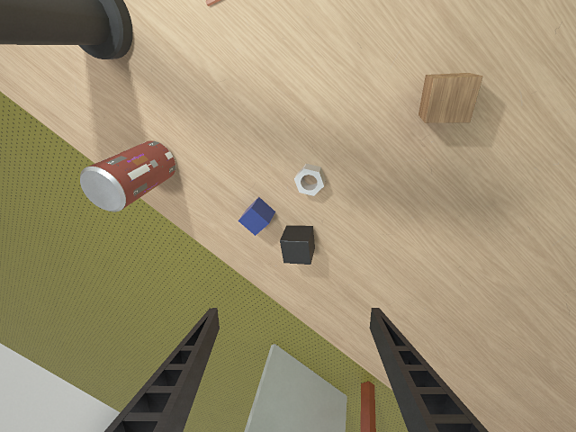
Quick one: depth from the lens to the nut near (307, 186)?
40.0 centimetres.

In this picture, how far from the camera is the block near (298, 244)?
41.5 centimetres.

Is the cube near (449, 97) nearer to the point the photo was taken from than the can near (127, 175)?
Yep.

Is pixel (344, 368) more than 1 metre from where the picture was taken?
Yep.

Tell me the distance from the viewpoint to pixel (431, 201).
37.7 centimetres.

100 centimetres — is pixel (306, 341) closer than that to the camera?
Nope.

